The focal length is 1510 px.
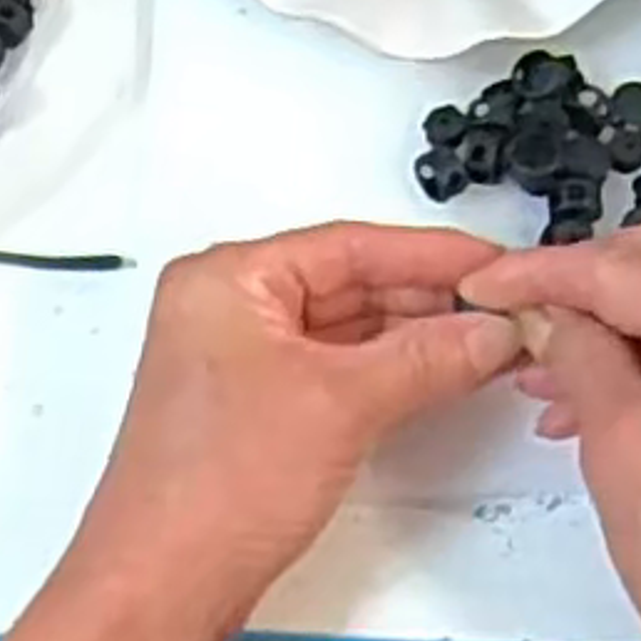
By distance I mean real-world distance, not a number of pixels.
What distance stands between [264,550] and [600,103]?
195 millimetres

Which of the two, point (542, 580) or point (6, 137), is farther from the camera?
point (6, 137)

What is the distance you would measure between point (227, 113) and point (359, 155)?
0.158 feet

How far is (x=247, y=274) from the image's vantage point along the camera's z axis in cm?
40.5

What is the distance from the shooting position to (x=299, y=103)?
505mm

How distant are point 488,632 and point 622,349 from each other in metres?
0.100

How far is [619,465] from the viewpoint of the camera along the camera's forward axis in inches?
14.52

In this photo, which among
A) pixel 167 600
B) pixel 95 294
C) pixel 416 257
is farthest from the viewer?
pixel 95 294

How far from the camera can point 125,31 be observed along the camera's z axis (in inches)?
20.48

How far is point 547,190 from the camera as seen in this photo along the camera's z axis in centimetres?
48.1

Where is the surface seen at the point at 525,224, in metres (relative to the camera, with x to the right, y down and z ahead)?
(0.065, -0.030, 0.479)

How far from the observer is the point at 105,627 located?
1.220 ft

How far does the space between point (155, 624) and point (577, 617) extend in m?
0.130

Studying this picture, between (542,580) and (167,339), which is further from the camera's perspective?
(542,580)

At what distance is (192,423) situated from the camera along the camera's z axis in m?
0.390

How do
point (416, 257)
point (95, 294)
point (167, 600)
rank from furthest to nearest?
1. point (95, 294)
2. point (416, 257)
3. point (167, 600)

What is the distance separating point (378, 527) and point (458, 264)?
0.275 feet

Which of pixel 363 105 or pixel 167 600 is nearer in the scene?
pixel 167 600

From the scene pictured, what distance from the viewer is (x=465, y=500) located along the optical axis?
0.454 meters

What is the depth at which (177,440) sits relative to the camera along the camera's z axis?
0.389 metres

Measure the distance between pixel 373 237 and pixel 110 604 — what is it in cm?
12.1

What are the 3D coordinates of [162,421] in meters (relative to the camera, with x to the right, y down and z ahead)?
(-0.040, 0.026, 0.395)

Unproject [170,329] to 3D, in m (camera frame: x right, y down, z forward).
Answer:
(-0.040, 0.002, 0.404)
